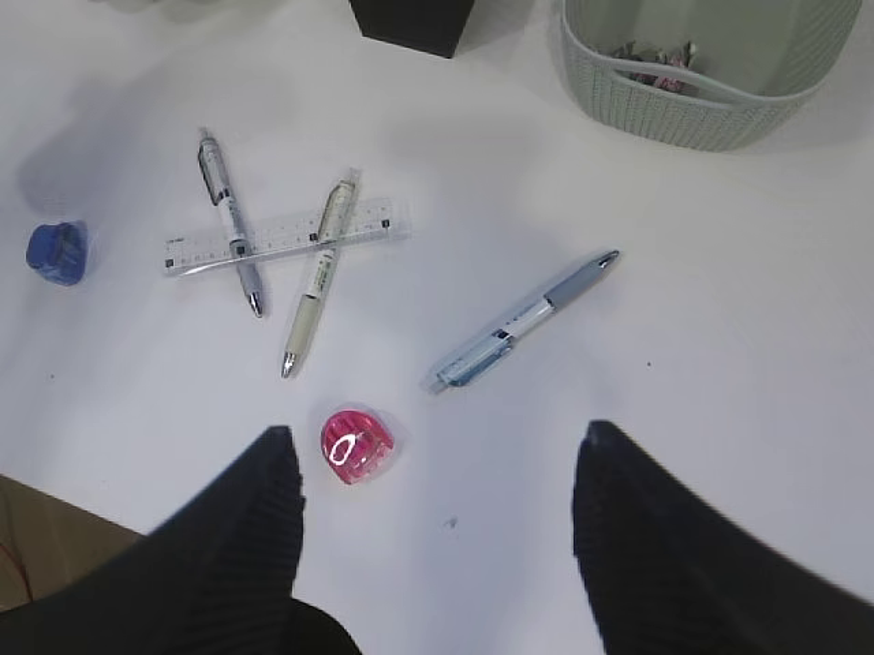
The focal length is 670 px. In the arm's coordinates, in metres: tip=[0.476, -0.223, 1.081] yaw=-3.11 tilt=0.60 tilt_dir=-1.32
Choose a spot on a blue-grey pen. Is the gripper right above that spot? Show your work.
Blue-grey pen: at (496, 347)
Spot straight below the gripper: (496, 418)
Offset right in the image ≈ 0.001 m
Offset up in the image ≈ 0.044 m
Image right, in the arm's axes = (cos(yaw), sin(yaw)) = (cos(-3.11), sin(-3.11)) = (-1.000, -0.032)
Image up, in the arm's axes = (-sin(yaw), cos(yaw)) = (0.032, -1.000)
Move = offset right × image right + offset up × image up = 0.001 × (-1.000, -0.032) + 0.044 × (0.032, -1.000) = (0.000, -0.044) m
New position = tip + move = (0.476, -0.223) + (0.000, -0.044) = (0.476, -0.267) m
Length of the move = √(0.000² + (-0.044)²) = 0.044 m
Lined up (within 0.02 m)? 0.044 ≥ 0.02, so no
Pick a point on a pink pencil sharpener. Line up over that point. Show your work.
Pink pencil sharpener: at (357, 442)
Spot straight below the gripper: (496, 418)
Offset right in the image ≈ -0.082 m
Offset up in the image ≈ -0.013 m
Image right, in the arm's axes = (cos(yaw), sin(yaw)) = (cos(-3.11), sin(-3.11)) = (-1.000, -0.032)
Image up, in the arm's axes = (-sin(yaw), cos(yaw)) = (0.032, -1.000)
Move = offset right × image right + offset up × image up = -0.082 × (-1.000, -0.032) + (-0.013) × (0.032, -1.000) = (0.082, 0.016) m
New position = tip + move = (0.476, -0.223) + (0.082, 0.016) = (0.558, -0.207) m
Length of the move = √(0.082² + 0.016²) = 0.084 m
Lined up before moving (within 0.02 m)? 0.084 ≥ 0.02, so no
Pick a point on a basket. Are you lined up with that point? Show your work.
Basket: at (769, 51)
Spot straight below the gripper: (496, 418)
Offset right in the image ≈ 0.184 m
Offset up in the image ≈ 0.238 m
Image right, in the arm's axes = (cos(yaw), sin(yaw)) = (cos(-3.11), sin(-3.11)) = (-1.000, -0.032)
Image up, in the arm's axes = (-sin(yaw), cos(yaw)) = (0.032, -1.000)
Move = offset right × image right + offset up × image up = 0.184 × (-1.000, -0.032) + 0.238 × (0.032, -1.000) = (-0.176, -0.244) m
New position = tip + move = (0.476, -0.223) + (-0.176, -0.244) = (0.300, -0.467) m
Length of the move = √((-0.176)² + (-0.244)²) = 0.301 m
Lined up (within 0.02 m)? 0.301 ≥ 0.02, so no
